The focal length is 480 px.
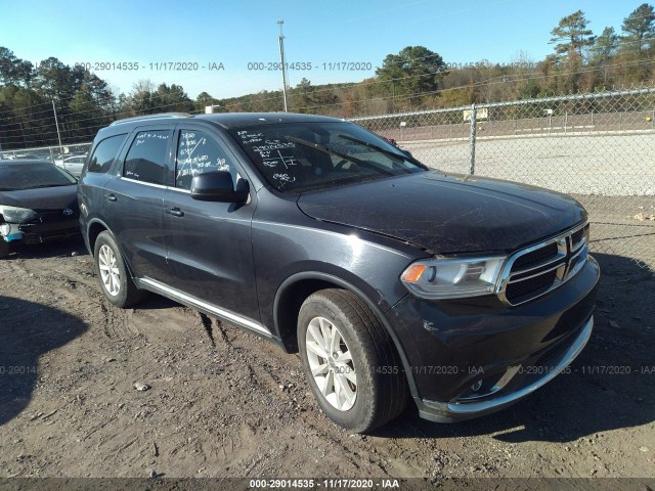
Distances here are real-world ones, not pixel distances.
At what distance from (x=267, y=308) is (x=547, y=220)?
1.77m

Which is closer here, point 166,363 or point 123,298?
point 166,363

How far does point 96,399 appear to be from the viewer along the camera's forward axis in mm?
3385

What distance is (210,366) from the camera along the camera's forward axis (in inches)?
147

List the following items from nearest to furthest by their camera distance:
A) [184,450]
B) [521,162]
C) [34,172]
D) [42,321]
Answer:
[184,450], [42,321], [34,172], [521,162]

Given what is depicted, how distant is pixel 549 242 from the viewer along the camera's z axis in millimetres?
2605

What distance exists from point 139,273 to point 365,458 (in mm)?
2917

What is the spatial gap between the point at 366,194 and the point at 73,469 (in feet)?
7.62

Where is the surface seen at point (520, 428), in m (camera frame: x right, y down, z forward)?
(1.12, 1.06, 2.80)

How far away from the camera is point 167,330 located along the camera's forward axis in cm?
447

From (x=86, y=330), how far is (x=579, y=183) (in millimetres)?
10837

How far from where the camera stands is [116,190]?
181 inches

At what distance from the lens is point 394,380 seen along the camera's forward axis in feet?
8.29

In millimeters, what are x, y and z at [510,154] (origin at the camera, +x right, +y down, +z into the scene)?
(8148, -4040, 21484)

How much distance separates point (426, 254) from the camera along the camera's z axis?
236 cm

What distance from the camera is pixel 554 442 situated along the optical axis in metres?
2.67

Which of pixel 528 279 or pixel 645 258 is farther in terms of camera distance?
pixel 645 258

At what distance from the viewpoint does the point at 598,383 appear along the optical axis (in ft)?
10.5

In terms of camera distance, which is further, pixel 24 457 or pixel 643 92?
pixel 643 92

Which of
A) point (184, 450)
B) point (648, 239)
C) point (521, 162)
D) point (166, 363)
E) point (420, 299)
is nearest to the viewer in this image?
point (420, 299)

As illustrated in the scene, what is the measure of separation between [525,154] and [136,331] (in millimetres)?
20709

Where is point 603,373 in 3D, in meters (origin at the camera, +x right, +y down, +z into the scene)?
(1.89, 0.88, 3.29)

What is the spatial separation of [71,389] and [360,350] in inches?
92.3
